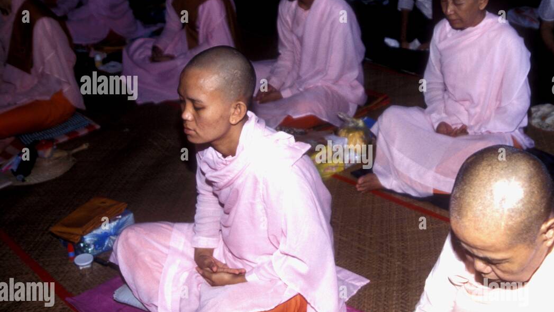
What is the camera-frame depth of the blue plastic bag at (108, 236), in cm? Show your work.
Opposite edges: (75, 253), (133, 215)
Actual size across the line of sight ≈ 43.4 cm
Size in the image = √((133 - 75)² + (253 - 215)²) = 69 px
Focal length ≈ 600 px
Depth = focal length × actual size / size in the image = 600 × 43.4 / 69 = 377.4 cm
